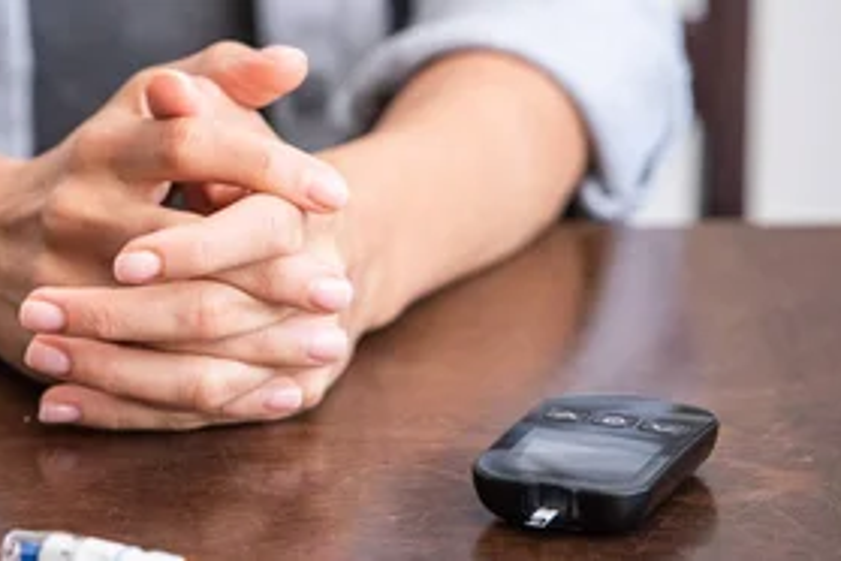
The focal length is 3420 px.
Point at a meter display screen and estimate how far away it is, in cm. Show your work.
Location: (583, 456)
Opposite edges: (513, 450), (655, 456)
Size in the image = √((655 − 513)² + (456 − 450)²) = 142 px
Physical size ≈ 3.9 cm
Distance = focal length × physical size / size in the image = 3420 × 3.9 / 142 = 93.9 cm
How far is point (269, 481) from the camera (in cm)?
97.0
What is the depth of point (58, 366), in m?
1.04
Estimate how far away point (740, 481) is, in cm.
96.0
